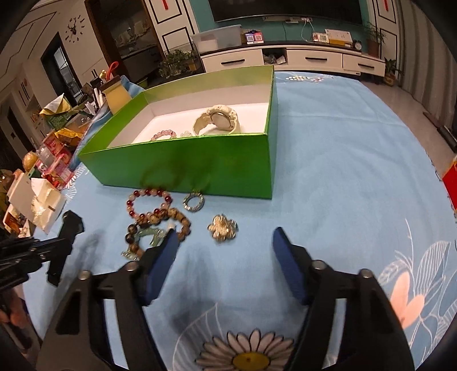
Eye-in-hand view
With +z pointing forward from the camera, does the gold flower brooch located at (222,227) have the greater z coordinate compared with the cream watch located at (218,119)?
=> no
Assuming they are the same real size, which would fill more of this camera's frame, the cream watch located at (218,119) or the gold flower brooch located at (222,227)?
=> the gold flower brooch
